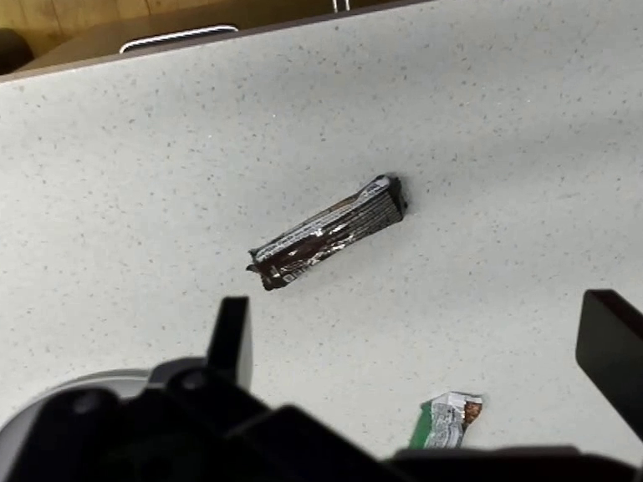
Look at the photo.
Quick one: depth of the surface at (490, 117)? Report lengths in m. 0.45 metres
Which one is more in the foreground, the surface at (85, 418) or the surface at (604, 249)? the surface at (85, 418)
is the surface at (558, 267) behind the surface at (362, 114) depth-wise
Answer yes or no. yes
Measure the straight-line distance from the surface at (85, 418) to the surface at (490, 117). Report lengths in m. 0.40 metres
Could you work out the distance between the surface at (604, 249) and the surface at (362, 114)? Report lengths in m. 0.24 metres
